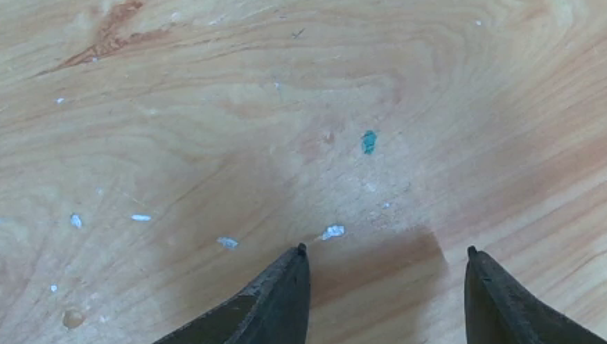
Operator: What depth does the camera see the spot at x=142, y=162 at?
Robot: 0.150m
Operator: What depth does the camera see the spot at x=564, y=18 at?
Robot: 0.166m
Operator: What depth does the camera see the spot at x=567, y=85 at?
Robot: 0.166m
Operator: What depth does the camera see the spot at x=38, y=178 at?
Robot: 0.147m
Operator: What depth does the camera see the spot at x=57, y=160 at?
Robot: 0.148m
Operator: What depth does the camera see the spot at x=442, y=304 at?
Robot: 0.159m
